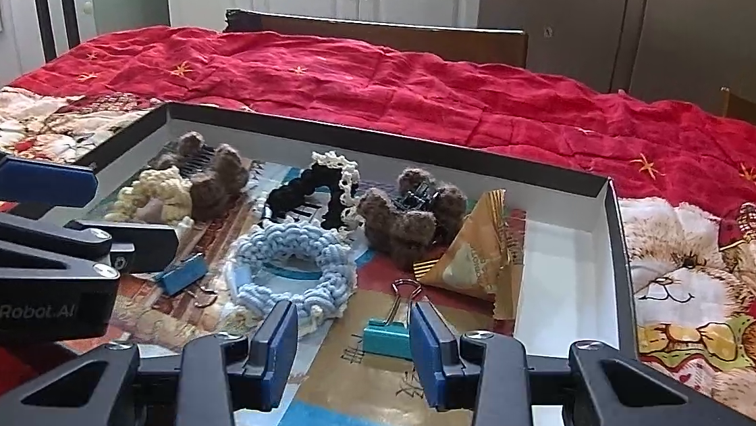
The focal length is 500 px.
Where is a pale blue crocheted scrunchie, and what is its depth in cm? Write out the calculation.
Pixel: (274, 242)
Edge pixels: (229, 261), (355, 281)
Apparent span = √((355 - 229)² + (281 - 261)²) = 128 px
Physical span ≈ 6.2 cm
Distance from the camera = focal length × physical span / apparent span = 500 × 6.2 / 128 = 24.2 cm
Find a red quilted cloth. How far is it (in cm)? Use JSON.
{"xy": [667, 151], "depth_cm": 38.3}
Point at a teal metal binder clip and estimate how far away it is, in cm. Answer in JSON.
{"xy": [386, 337], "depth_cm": 21.0}
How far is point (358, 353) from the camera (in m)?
0.214
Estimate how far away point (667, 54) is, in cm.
110.8
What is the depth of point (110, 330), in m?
0.215
